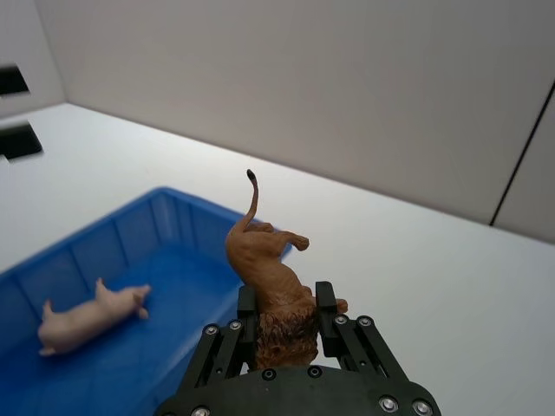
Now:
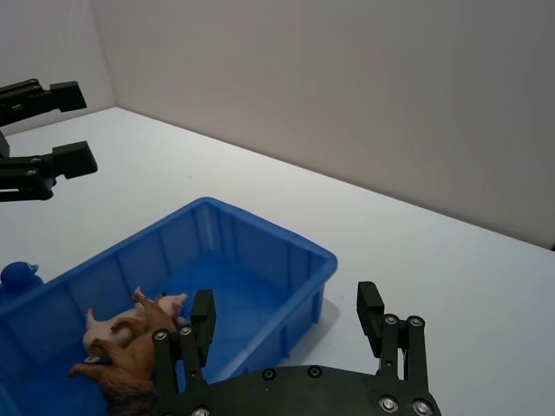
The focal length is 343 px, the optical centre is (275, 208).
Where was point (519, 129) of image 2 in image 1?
[454, 116]
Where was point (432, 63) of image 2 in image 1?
[376, 55]
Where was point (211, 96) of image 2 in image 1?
[166, 90]
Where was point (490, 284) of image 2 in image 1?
[434, 259]
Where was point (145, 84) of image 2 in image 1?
[96, 78]
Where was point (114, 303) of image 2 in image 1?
[70, 296]
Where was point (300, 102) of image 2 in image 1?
[255, 94]
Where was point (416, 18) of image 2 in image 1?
[360, 12]
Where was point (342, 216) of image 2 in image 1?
[299, 203]
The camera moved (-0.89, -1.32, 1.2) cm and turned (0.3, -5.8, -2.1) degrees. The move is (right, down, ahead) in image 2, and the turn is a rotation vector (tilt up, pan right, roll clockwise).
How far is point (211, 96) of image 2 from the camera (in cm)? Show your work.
In image 1: (166, 90)
Lens distortion: small
Corrected for the turn = (166, 90) rotated by (-0.3, 5.8, 2.1) degrees = (208, 92)
Disparity in y = 92 - 96 = -4 px, too small to triangulate
Depth ≈ 64.8 cm
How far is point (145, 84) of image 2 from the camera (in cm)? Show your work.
In image 1: (96, 78)
Lens distortion: small
Corrected for the turn = (96, 78) rotated by (-0.3, 5.8, 2.1) degrees = (143, 80)
Disparity in y = 80 - 84 = -4 px, too small to triangulate
Depth ≈ 76.0 cm
